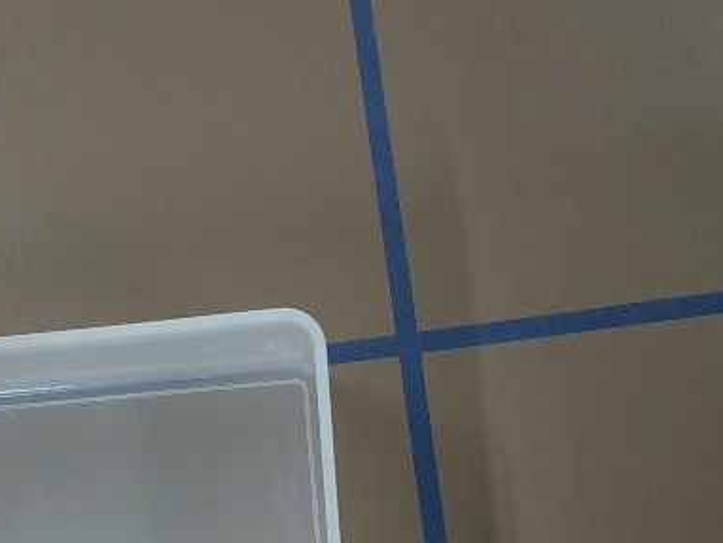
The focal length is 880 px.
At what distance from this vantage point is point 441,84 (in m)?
0.428

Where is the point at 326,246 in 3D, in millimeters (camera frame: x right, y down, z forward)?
(-17, -11, 414)

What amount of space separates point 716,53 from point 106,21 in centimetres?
29.1

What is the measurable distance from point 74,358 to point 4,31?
19.7 centimetres

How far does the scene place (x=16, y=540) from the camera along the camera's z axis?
388 millimetres

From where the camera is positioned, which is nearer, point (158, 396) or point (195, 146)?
point (158, 396)

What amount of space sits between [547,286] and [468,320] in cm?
3.9

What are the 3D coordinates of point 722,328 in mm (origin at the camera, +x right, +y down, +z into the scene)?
(160, 26, 401)

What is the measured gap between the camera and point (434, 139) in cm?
42.3

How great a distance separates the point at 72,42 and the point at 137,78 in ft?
0.127

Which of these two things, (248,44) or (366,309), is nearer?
(366,309)

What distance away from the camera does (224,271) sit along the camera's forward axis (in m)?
0.413

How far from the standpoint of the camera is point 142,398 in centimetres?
39.9

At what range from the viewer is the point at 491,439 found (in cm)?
39.3

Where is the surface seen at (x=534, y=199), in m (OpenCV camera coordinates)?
(0.079, -0.033, 0.415)

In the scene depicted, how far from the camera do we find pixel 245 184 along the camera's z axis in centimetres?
42.1

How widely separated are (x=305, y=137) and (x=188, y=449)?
15.7cm

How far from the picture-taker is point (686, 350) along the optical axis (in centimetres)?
39.9

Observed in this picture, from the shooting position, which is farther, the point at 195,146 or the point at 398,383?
the point at 195,146

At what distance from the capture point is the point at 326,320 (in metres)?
0.407

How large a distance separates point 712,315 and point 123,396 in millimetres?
269
